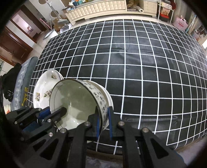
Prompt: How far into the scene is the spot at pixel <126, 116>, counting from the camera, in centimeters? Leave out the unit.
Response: 18.9

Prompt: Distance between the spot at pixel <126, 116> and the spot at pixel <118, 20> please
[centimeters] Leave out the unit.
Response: 44.8

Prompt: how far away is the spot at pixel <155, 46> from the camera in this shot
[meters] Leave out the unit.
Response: 0.220

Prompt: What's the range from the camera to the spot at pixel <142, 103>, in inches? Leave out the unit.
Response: 7.4

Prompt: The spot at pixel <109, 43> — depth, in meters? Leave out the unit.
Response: 0.266

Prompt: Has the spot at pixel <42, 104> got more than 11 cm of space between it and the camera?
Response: yep

